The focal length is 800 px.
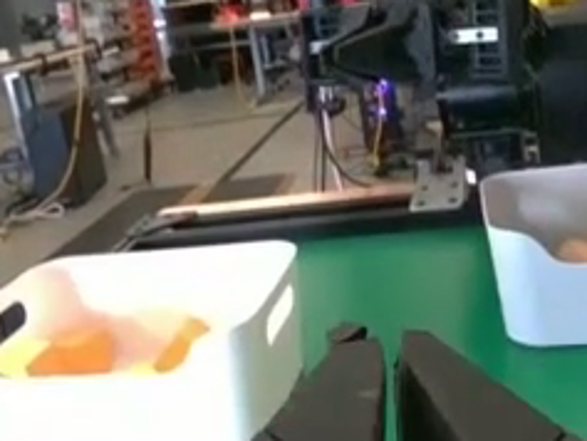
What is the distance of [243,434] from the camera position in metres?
0.454

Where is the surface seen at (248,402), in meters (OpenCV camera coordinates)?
(-0.025, 0.102, 0.449)

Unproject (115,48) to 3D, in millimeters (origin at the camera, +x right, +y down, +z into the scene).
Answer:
(-1168, -1130, 5301)

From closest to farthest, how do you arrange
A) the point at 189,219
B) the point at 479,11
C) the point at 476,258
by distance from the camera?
the point at 479,11
the point at 476,258
the point at 189,219

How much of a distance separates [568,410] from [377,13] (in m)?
0.288

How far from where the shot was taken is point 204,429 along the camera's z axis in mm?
457

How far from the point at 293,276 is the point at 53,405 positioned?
0.539ft

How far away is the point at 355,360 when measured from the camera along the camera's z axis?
93mm

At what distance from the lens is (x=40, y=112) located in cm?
465.3

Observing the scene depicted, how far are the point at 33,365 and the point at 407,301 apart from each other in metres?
0.285

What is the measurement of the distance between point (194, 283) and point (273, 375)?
0.142m

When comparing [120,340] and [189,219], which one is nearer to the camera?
[120,340]

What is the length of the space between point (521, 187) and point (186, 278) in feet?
0.918

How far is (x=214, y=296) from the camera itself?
592 mm

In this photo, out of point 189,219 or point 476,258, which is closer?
point 476,258

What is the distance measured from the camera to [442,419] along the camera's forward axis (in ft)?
0.260

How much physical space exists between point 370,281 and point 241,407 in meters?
0.257

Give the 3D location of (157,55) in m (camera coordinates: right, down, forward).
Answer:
(-0.907, -1.099, 5.384)

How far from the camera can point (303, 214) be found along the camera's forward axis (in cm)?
84.6

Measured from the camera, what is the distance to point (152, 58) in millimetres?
5397

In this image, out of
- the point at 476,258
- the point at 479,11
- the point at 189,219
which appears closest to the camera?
the point at 479,11

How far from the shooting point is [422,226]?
0.781m
